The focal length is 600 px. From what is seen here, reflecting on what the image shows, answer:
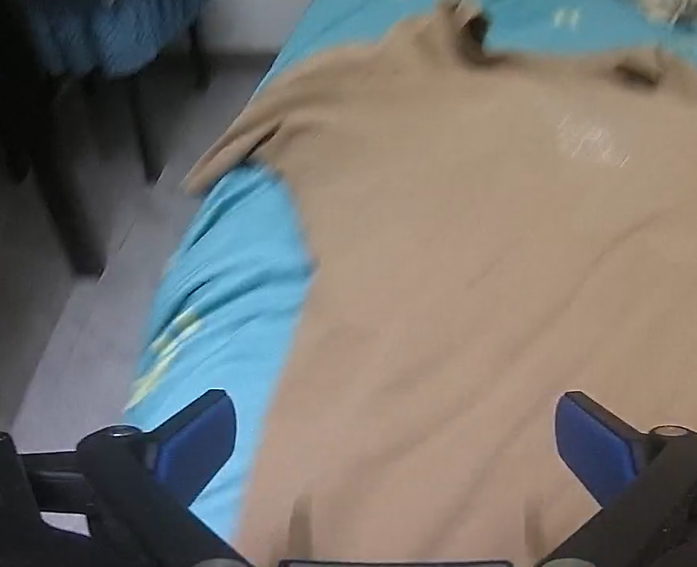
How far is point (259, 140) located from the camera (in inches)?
18.59

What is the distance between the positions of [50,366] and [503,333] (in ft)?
2.426

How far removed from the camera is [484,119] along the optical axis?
48.3 centimetres

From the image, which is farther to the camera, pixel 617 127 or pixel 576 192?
pixel 617 127

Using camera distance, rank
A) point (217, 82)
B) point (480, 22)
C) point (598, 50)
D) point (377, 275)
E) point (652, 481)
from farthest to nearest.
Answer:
1. point (217, 82)
2. point (598, 50)
3. point (480, 22)
4. point (377, 275)
5. point (652, 481)

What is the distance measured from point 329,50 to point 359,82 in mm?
66

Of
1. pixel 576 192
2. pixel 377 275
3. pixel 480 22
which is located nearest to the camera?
pixel 377 275

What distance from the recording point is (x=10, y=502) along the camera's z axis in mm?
70

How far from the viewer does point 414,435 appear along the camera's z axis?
0.285 m

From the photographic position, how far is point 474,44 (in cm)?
54.0

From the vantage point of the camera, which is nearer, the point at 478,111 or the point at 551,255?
the point at 551,255

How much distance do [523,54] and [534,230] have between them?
0.918 feet

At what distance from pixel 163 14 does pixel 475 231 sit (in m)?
0.874

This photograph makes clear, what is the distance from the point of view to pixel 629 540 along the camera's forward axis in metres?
0.064

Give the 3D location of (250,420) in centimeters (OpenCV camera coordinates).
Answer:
(-5.3, 7.3, 31.1)

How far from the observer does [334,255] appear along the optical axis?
1.199 ft

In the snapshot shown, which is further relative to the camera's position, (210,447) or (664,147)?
(664,147)

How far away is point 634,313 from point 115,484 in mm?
324

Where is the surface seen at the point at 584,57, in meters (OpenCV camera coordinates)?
(0.253, -0.244, 0.576)

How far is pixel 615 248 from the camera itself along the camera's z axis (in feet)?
1.208

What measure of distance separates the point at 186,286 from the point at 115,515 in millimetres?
324

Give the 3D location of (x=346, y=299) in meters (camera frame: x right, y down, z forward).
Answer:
(-0.001, 0.009, 0.340)

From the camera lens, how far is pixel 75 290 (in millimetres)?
925
